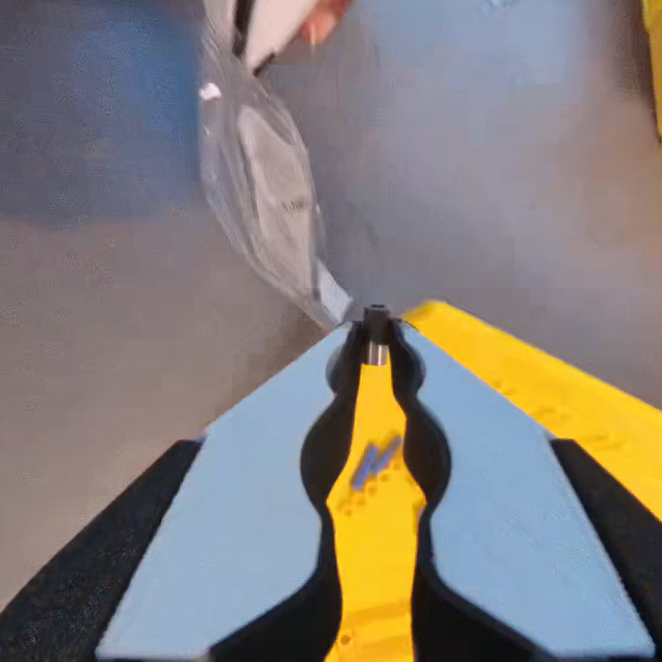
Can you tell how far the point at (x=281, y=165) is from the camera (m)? Roughly 0.199 metres from the viewpoint.
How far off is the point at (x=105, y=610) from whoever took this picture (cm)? I'd say 6.8 centimetres.
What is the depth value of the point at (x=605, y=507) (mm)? It's roughly 76 millimetres from the lens.
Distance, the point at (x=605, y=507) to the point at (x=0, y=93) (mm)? 358 millimetres or so.
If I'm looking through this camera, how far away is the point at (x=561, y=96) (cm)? Estimated at 32.6 centimetres.
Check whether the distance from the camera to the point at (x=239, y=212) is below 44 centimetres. Yes.
